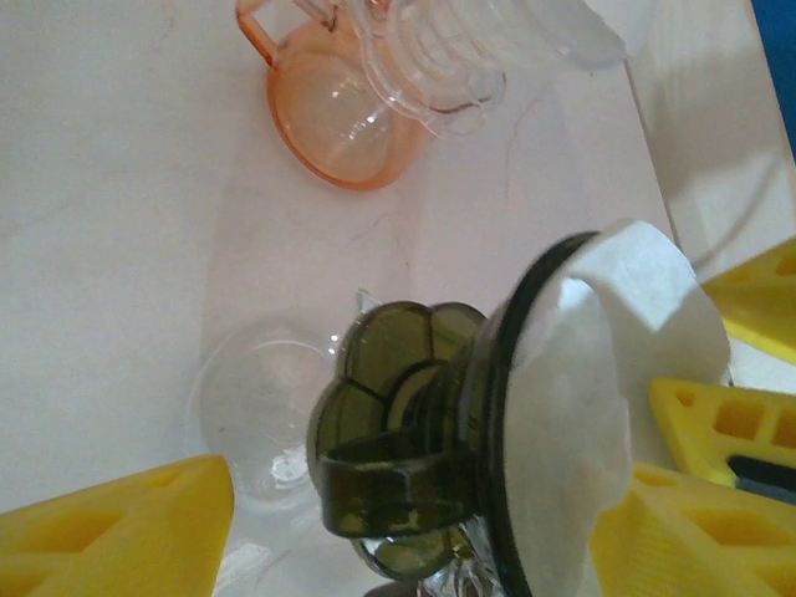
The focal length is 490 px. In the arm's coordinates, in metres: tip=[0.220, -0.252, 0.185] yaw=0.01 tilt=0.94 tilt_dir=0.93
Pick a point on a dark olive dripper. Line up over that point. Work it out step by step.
Dark olive dripper: at (411, 412)
Where the gripper would land: (406, 479)
Offset right in the image ≈ 0.039 m
Offset up in the image ≈ 0.014 m
Image right, in the arm's axes = (cos(yaw), sin(yaw)) = (cos(0.01), sin(0.01)) = (1.000, 0.010)
Image up, in the arm's axes = (-sin(yaw), cos(yaw)) = (-0.010, 1.000)
Move = offset right · image right + offset up · image up = 0.039 · (1.000, 0.010) + 0.014 · (-0.010, 1.000) = (0.039, 0.014) m
Target = tip + move = (0.220, -0.252) + (0.039, 0.014) = (0.259, -0.238) m
Length of the move = √(0.039² + 0.014²) = 0.041 m
Lined up already (within 0.02 m)? 0.041 ≥ 0.02, so no
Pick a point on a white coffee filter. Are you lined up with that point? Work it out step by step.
White coffee filter: at (585, 387)
Where the gripper would land: (406, 479)
Offset right in the image ≈ 0.024 m
Offset up in the image ≈ 0.017 m
Image right, in the arm's axes = (cos(yaw), sin(yaw)) = (cos(0.01), sin(0.01)) = (1.000, 0.010)
Image up, in the arm's axes = (-sin(yaw), cos(yaw)) = (-0.010, 1.000)
Move = offset right · image right + offset up · image up = 0.024 · (1.000, 0.010) + 0.017 · (-0.010, 1.000) = (0.024, 0.017) m
Target = tip + move = (0.220, -0.252) + (0.024, 0.017) = (0.244, -0.235) m
Length of the move = √(0.024² + 0.017²) = 0.029 m
Lined up (within 0.02 m)? 0.029 ≥ 0.02, so no
